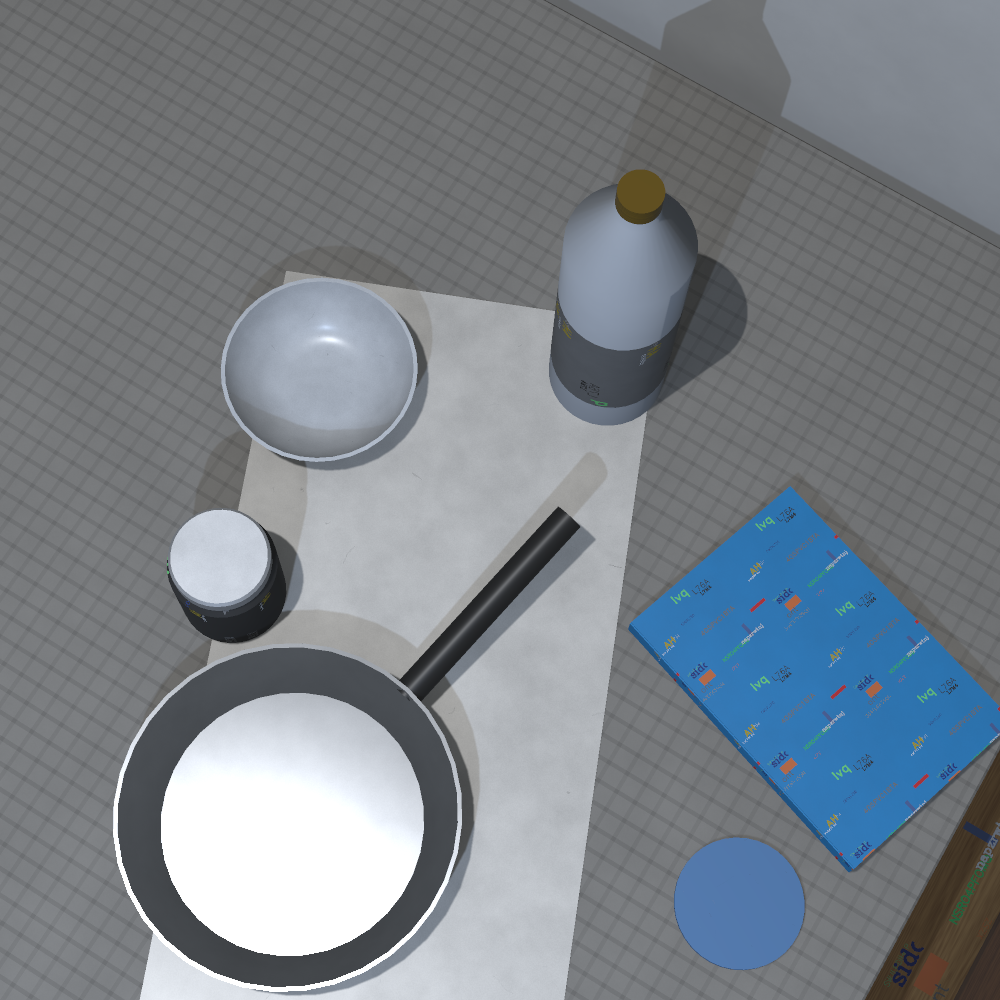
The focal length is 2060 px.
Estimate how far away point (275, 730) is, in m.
1.475
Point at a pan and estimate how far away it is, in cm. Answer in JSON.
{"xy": [301, 802], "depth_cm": 146.0}
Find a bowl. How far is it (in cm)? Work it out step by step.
Location: (319, 369)
Edge pixels: (221, 370), (417, 370)
Size in pixels = 417 - 221 = 196 px
True size ≈ 14.5 cm
Distance from the camera = focal length · true size / size in pixels = 2060 · 14.5 / 196 = 152.4 cm
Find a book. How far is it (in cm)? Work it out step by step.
Location: (819, 677)
Edge pixels: (710, 554), (931, 797)
Size in pixels = √((931 - 710)² + (797 - 554)²) = 328 px
True size ≈ 23.3 cm
Distance from the camera = focal length · true size / size in pixels = 2060 · 23.3 / 328 = 146.3 cm
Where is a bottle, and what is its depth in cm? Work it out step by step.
Location: (620, 299)
Edge pixels: (559, 282), (682, 312)
Size in pixels = √((682 - 559)² + (312 - 282)²) = 127 px
True size ≈ 8.6 cm
Distance from the camera = focal length · true size / size in pixels = 2060 · 8.6 / 127 = 139.5 cm
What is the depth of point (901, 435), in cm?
155.6
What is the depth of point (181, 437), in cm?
154.5
